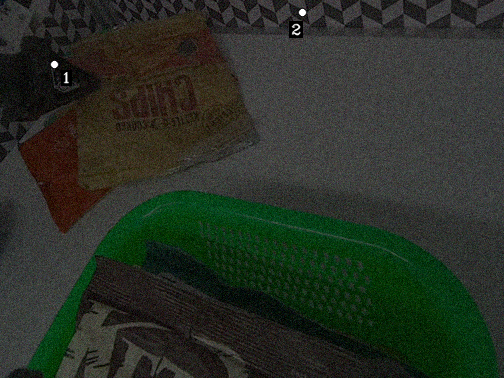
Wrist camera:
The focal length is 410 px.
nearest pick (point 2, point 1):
Point 1
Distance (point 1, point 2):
33.6 centimeters
